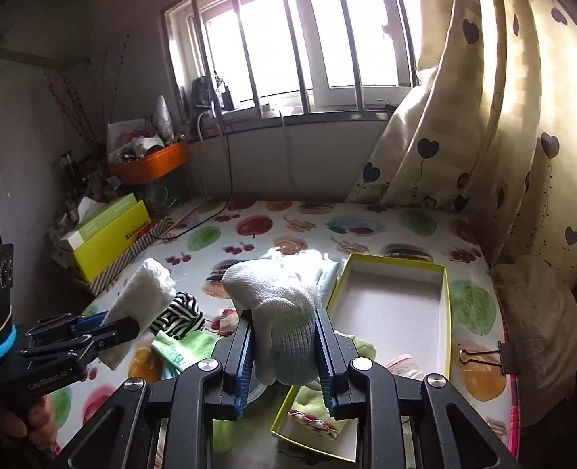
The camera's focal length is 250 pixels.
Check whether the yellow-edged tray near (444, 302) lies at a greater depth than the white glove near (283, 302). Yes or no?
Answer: Yes.
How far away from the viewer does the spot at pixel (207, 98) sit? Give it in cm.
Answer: Depth: 69.1 cm.
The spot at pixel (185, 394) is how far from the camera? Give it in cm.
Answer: 5.8 cm, roughly.
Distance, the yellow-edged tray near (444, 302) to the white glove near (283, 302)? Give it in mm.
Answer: I'd say 282 mm.
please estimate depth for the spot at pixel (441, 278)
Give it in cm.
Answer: Roughly 31.3 cm.
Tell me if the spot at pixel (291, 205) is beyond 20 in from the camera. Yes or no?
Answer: Yes.
